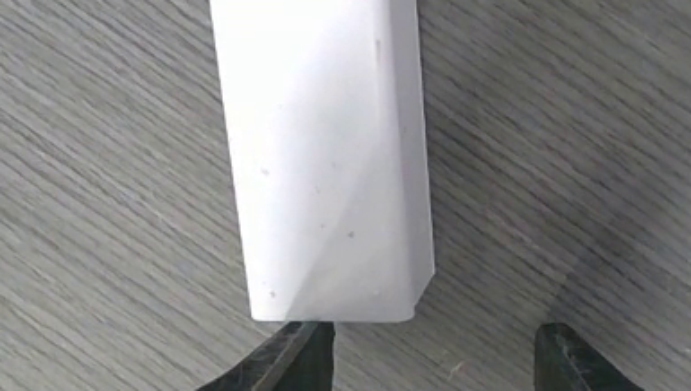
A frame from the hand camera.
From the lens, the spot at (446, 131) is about 14 centimeters away.
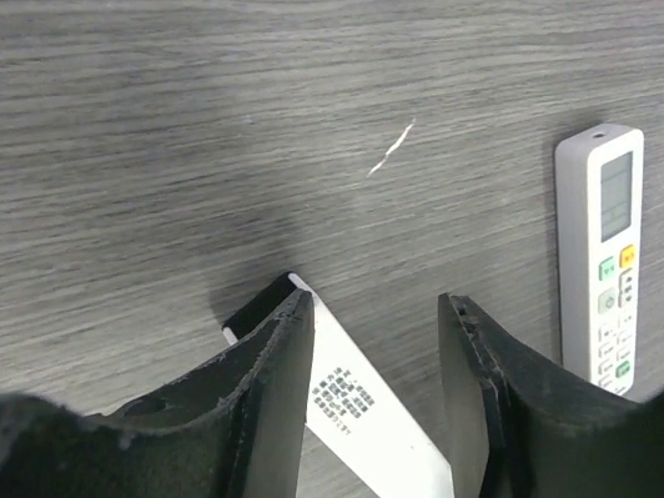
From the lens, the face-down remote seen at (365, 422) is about 19 centimeters away.
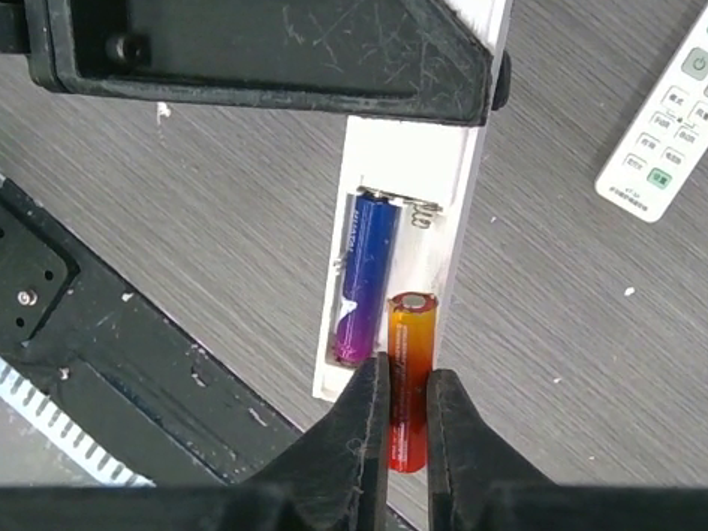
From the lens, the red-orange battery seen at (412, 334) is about 13 centimeters away.
